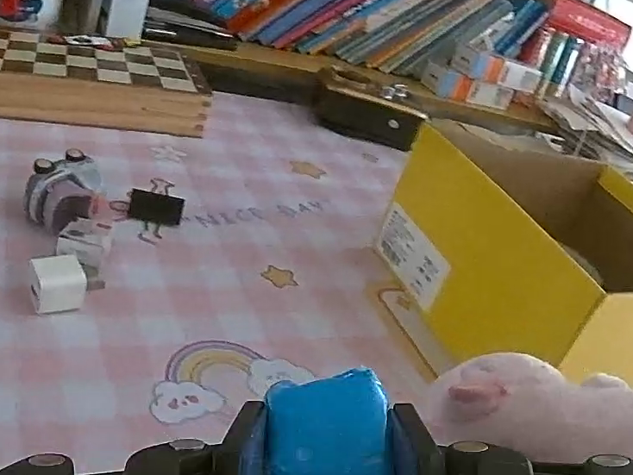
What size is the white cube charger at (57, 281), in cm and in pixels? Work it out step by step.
Actual size ≈ 3.3 cm
Edges: (54, 256), (62, 313)
Apparent size = √((62 − 54)² + (313 − 256)²) = 58 px
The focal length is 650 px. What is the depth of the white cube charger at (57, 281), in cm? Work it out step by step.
Distance from the camera = focal length × actual size / apparent size = 650 × 3.3 / 58 = 37.0 cm
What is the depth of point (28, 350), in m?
0.323
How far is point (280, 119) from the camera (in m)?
0.726
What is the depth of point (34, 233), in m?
0.406
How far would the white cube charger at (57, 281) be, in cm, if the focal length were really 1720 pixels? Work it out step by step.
Distance from the camera = focal length × actual size / apparent size = 1720 × 3.3 / 58 = 97.9 cm
